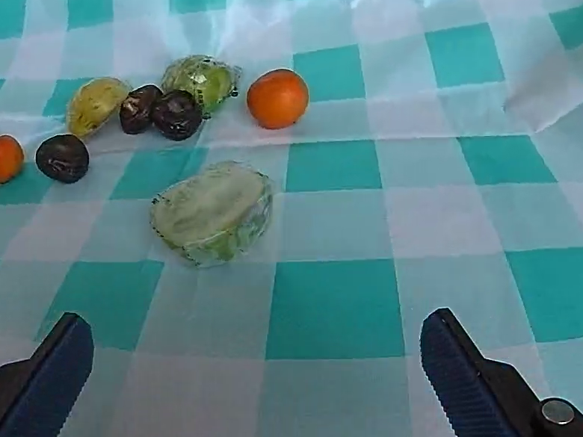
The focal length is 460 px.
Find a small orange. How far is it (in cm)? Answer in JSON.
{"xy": [276, 99], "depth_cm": 31.8}
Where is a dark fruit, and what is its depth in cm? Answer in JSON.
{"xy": [63, 160], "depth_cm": 30.4}
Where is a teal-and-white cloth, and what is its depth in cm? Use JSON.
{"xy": [575, 134], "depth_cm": 26.2}
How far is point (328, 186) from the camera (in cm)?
27.2
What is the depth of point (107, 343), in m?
0.197
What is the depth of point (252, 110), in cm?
33.0
